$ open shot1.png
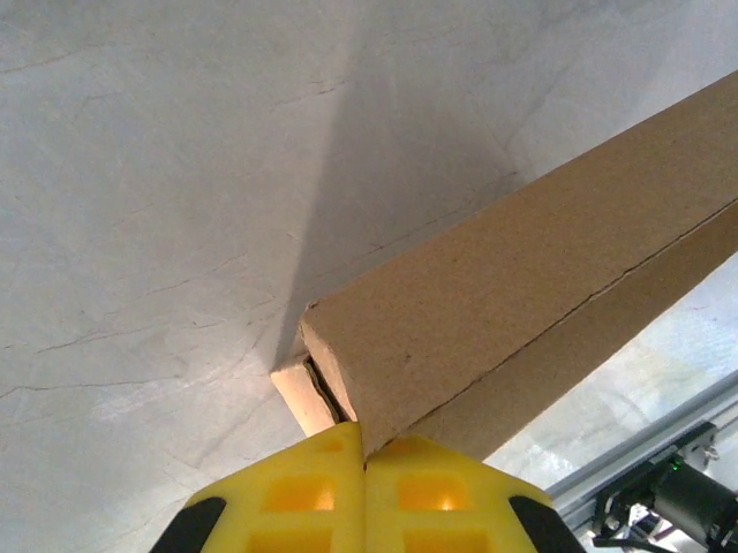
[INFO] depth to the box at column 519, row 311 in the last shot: 0.085m
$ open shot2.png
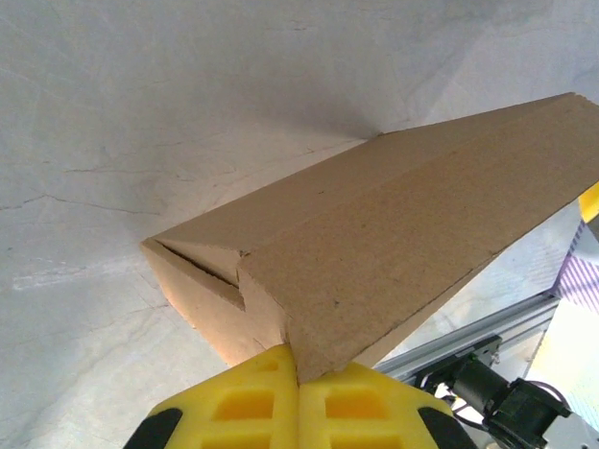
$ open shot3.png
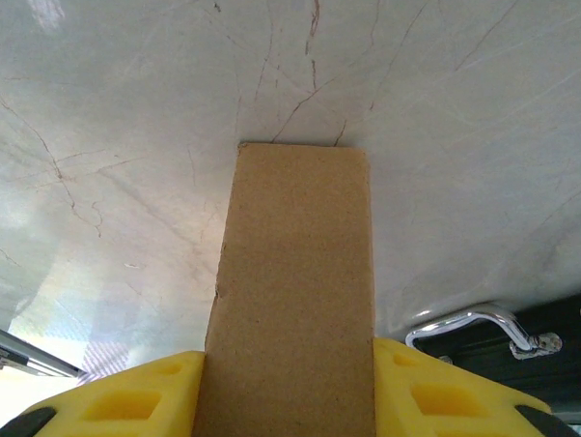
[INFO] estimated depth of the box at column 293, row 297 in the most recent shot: 0.090m
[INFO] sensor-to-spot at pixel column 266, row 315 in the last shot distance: 0.088m
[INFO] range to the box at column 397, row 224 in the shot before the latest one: 0.100m
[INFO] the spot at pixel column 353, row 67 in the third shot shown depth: 0.097m
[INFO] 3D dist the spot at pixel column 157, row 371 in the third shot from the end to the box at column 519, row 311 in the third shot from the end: 0.168m
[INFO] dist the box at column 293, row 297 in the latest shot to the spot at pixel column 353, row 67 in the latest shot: 0.060m
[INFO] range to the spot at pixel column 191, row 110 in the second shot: 0.215m
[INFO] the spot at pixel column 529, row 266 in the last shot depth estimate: 0.208m
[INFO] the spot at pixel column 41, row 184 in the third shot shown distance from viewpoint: 0.146m
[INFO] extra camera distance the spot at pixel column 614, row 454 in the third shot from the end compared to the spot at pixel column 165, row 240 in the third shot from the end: 0.252m
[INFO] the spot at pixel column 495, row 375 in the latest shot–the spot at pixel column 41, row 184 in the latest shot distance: 0.308m
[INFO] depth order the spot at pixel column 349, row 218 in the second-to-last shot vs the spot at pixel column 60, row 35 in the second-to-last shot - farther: The spot at pixel column 60, row 35 in the second-to-last shot
